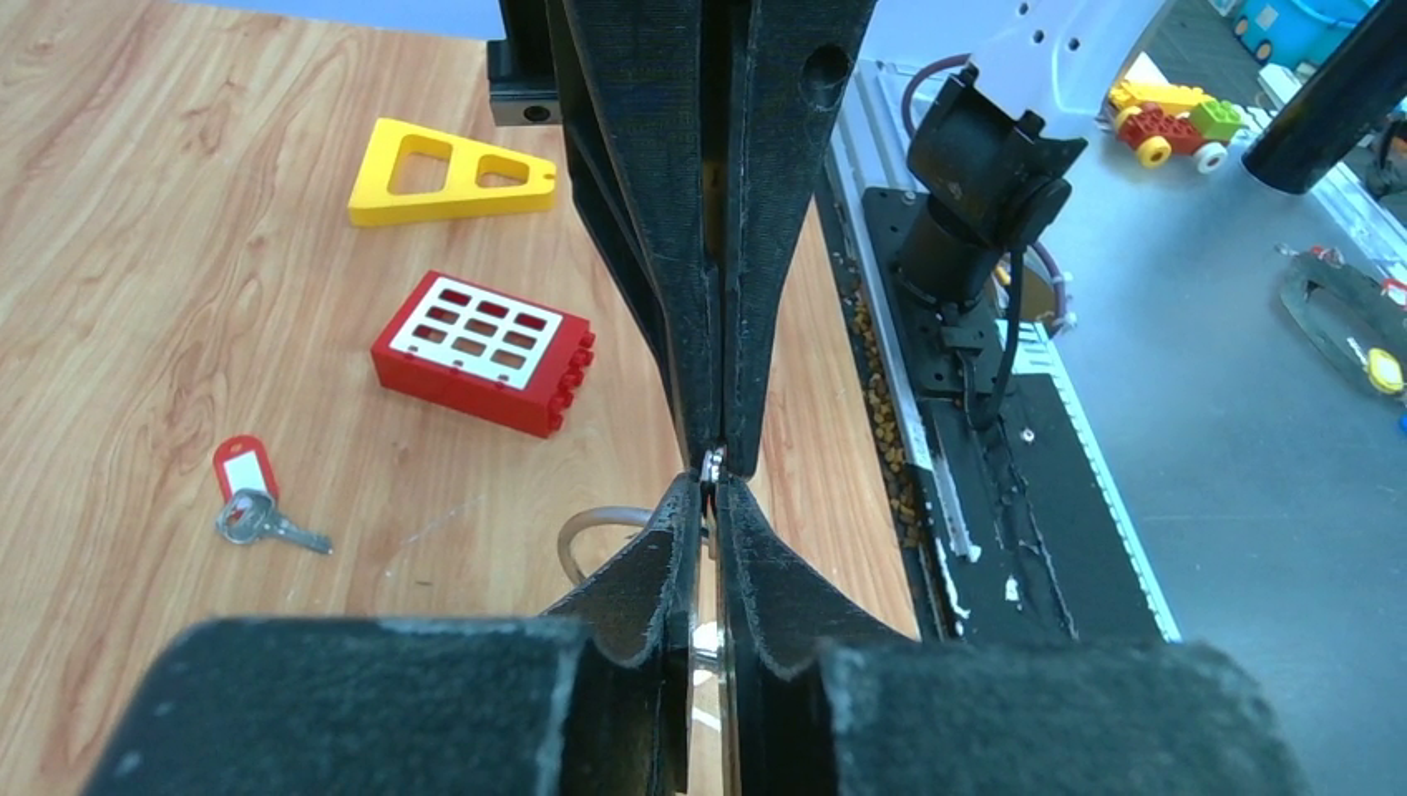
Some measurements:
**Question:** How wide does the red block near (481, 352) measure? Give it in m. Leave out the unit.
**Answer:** 0.068

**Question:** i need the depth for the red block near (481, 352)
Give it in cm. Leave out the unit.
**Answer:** 37.6

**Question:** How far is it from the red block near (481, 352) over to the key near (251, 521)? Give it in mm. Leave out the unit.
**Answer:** 132

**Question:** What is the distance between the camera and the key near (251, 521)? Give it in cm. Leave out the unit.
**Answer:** 32.8

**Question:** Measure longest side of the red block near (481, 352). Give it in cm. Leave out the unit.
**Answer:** 10.4

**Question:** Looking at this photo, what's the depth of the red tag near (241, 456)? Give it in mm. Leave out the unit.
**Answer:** 347

